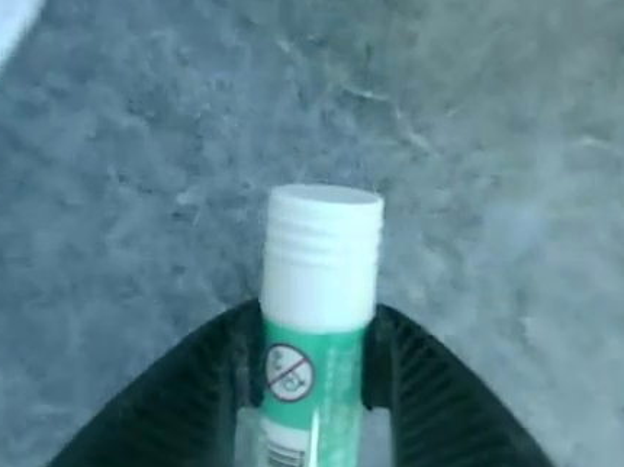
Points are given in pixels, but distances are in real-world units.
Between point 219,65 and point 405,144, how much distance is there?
1.93 inches

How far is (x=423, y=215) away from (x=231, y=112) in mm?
53

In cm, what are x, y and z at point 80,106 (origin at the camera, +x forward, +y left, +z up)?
(16.1, 5.6, 3.1)

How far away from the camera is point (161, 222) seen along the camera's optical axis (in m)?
0.16

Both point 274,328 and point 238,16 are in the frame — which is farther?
point 238,16

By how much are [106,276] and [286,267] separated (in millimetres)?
67

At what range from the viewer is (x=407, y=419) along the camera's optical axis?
0.10m

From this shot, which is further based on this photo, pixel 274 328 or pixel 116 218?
pixel 116 218

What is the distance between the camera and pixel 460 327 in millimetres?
163

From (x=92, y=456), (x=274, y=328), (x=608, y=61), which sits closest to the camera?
(x=92, y=456)

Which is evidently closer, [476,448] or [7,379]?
[476,448]

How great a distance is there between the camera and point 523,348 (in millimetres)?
163

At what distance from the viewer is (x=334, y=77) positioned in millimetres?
157

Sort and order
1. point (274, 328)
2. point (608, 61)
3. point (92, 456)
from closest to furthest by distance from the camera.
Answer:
point (92, 456) → point (274, 328) → point (608, 61)

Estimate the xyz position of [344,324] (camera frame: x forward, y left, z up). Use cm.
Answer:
(11.9, -0.6, -1.6)

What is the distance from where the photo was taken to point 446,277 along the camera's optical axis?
0.16m

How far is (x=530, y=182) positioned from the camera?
15.8 centimetres

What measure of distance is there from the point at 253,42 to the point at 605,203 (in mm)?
95

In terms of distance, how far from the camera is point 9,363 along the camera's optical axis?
170 mm

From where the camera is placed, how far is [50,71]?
0.526 ft

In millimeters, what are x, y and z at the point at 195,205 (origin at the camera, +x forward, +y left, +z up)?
(163, 29, 7)

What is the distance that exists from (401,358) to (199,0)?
9.8 centimetres

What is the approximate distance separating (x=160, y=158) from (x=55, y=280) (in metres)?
0.04
